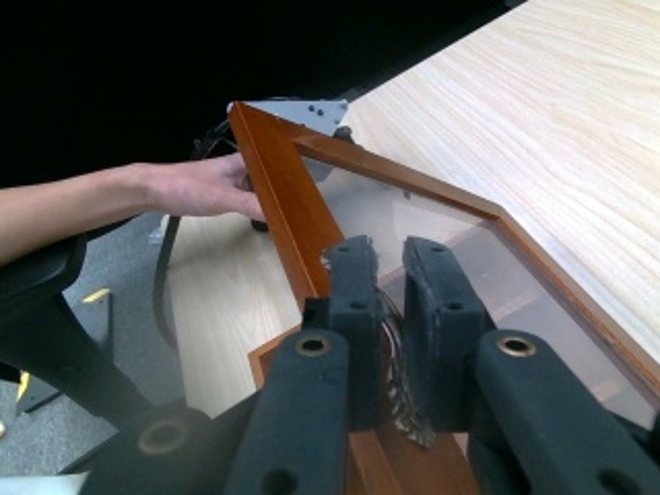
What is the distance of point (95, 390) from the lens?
54.6 centimetres

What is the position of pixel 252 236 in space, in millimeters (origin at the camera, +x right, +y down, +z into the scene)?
(-81, -12, 478)

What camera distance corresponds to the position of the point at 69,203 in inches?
15.68

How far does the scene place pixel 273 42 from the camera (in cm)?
63.9

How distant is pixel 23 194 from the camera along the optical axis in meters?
0.402

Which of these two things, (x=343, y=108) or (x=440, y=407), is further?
(x=343, y=108)

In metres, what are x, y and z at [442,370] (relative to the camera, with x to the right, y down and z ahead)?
(0.021, 0.023, 0.082)

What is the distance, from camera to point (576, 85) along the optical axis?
1.402 feet

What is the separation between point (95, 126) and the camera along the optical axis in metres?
0.647

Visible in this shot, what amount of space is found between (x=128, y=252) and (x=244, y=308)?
155.8cm

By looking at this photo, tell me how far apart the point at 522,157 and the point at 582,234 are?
10.1 cm

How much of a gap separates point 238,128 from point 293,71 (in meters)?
0.466

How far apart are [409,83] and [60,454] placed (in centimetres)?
139.9

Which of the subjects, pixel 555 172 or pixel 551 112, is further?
pixel 551 112

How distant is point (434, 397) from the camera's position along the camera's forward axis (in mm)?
83

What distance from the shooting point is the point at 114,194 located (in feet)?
1.306

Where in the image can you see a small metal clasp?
(399, 388)

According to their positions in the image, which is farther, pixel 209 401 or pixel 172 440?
pixel 209 401
